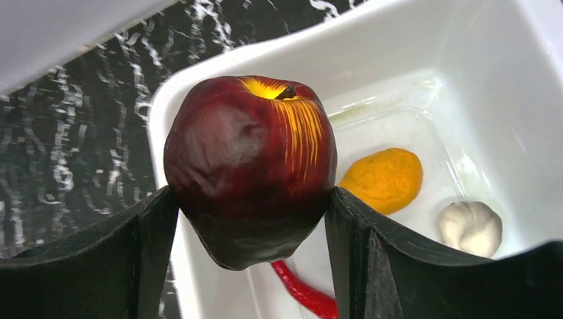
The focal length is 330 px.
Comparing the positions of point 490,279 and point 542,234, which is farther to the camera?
point 542,234

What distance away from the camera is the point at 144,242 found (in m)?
0.099

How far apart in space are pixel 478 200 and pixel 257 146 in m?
0.317

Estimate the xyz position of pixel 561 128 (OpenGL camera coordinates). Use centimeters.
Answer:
(19.3, 2.2, -23.2)

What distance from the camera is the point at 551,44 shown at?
221mm

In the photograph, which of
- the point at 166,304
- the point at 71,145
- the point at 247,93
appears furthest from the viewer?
the point at 71,145

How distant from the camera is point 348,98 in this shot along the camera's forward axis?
1.271ft

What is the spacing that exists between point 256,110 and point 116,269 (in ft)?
0.213

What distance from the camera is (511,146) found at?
11.57 inches

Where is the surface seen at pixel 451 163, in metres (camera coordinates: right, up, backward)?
(0.180, -0.004, -0.355)

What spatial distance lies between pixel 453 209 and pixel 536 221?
0.214 ft

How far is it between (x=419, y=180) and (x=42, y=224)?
0.505 m

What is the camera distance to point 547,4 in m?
0.225

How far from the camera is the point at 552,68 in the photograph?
22.3cm

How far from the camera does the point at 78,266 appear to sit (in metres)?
0.065

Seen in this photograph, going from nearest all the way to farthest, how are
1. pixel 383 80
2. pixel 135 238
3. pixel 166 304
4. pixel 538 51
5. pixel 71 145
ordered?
pixel 135 238 → pixel 538 51 → pixel 383 80 → pixel 166 304 → pixel 71 145

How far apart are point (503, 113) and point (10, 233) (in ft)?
2.100

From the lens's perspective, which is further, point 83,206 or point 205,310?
point 83,206

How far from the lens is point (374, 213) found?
10.9 cm

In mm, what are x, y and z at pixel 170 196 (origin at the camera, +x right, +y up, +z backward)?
(-44, -14, -129)

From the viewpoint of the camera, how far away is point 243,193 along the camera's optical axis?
4.46 inches

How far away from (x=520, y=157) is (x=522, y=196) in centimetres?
4.1

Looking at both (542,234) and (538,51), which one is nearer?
(538,51)
